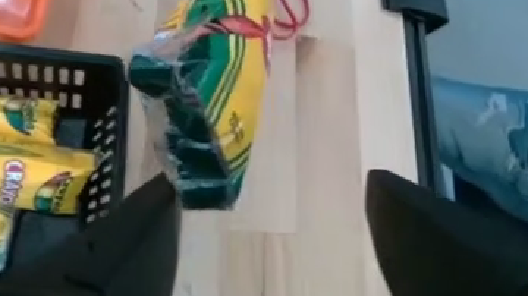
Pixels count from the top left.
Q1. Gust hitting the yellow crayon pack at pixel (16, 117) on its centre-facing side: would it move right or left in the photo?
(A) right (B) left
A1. (B) left

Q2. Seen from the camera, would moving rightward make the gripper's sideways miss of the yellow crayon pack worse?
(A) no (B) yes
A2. (B) yes

